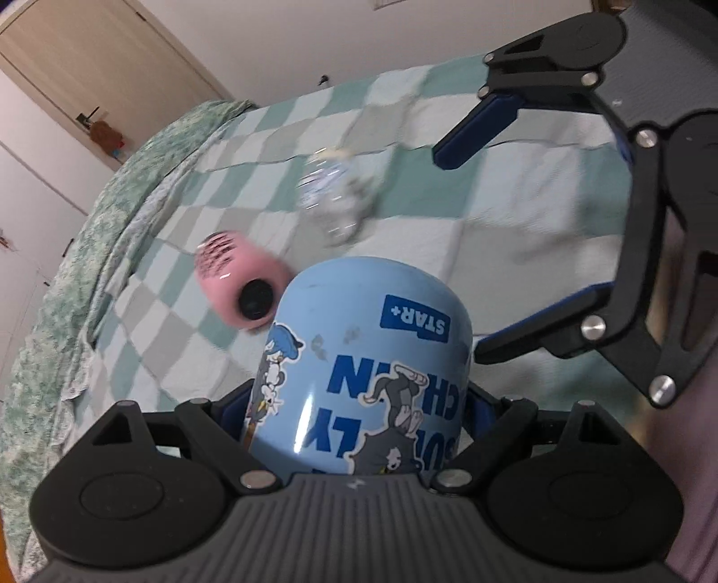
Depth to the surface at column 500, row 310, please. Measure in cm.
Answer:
I'd say 21.4 cm.
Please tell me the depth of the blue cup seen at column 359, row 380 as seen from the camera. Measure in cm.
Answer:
The camera is 8.4 cm from the blue cup seen at column 359, row 380.
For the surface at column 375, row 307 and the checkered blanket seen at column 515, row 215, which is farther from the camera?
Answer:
That's the checkered blanket seen at column 515, row 215.
